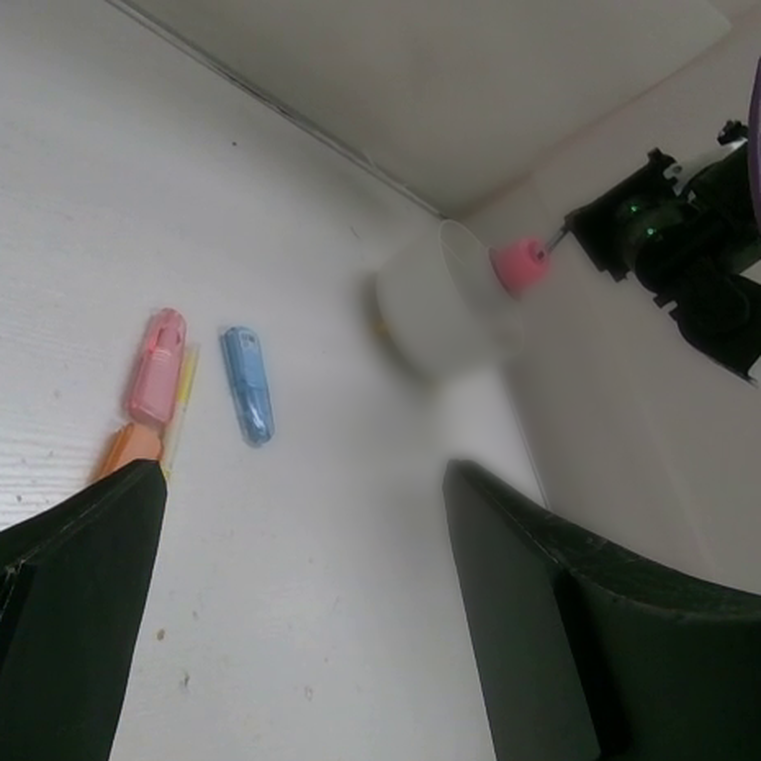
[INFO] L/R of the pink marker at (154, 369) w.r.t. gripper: Left
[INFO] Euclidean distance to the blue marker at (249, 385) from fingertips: 29.0 centimetres
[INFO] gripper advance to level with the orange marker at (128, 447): 11.4 centimetres
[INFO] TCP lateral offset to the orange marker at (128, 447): Left by 9.9 centimetres
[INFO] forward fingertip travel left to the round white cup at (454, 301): 34.2 centimetres
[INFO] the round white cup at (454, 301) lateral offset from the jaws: Right by 11.9 centimetres
